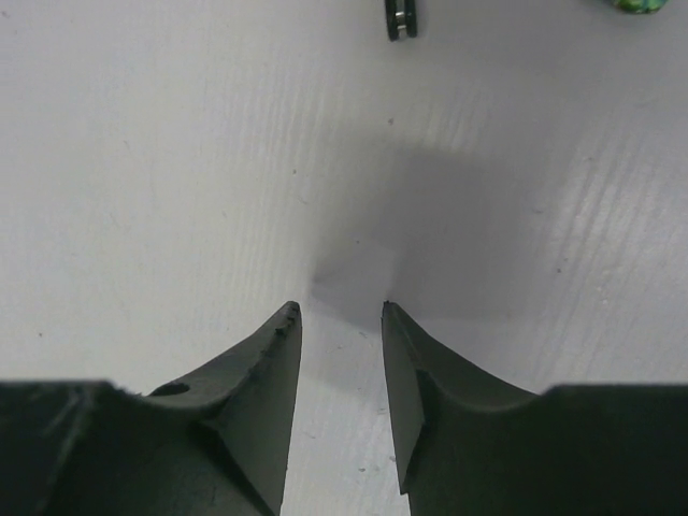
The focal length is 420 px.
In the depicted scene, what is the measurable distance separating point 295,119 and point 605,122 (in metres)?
0.093

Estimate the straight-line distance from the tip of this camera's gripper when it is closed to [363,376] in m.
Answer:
0.033

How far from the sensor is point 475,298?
0.139 m

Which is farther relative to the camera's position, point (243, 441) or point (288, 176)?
point (288, 176)

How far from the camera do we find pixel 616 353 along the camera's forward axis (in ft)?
0.423

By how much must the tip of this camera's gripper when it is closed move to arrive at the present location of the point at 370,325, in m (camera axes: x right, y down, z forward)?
(0.011, 0.006, 0.007)

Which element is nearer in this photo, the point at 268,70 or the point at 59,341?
the point at 268,70

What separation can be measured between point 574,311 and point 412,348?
0.064 meters

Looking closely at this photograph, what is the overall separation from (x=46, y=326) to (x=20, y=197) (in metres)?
0.071

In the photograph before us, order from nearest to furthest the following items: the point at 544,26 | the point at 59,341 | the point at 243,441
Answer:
the point at 243,441
the point at 544,26
the point at 59,341

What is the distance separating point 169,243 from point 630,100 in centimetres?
16.9

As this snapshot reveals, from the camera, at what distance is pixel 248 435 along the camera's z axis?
0.227 feet

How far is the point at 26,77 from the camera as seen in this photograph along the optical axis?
179 millimetres

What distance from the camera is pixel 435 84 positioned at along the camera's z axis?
124mm

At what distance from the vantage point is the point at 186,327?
0.624ft

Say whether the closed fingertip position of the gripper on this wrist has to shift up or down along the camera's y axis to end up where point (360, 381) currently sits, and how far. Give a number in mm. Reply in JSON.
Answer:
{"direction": "down", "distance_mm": 30}

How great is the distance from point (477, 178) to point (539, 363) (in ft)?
0.213

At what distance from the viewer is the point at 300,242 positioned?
15.6cm

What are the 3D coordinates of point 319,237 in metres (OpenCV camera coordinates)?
(-0.009, -0.009, 0.153)

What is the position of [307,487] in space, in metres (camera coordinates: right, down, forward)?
(-0.018, 0.105, 0.193)

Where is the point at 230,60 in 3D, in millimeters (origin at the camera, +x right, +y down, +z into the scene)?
(-40, -70, 144)

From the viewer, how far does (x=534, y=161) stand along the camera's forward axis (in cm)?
12.1

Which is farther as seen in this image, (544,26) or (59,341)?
(59,341)

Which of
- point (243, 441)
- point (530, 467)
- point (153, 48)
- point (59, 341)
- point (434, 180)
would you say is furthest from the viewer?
point (59, 341)

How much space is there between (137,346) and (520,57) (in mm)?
203

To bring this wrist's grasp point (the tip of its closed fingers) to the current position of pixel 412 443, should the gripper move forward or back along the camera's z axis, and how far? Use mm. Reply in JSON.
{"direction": "back", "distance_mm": 63}

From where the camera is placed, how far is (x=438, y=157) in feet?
0.427
